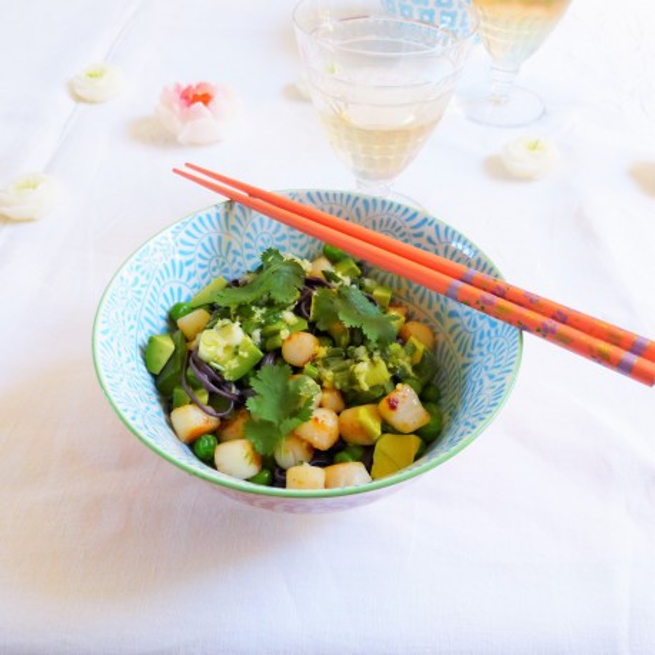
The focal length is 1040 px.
- depth from camera for the fresh herb garnish located at 268,283
- about 44.0 cm
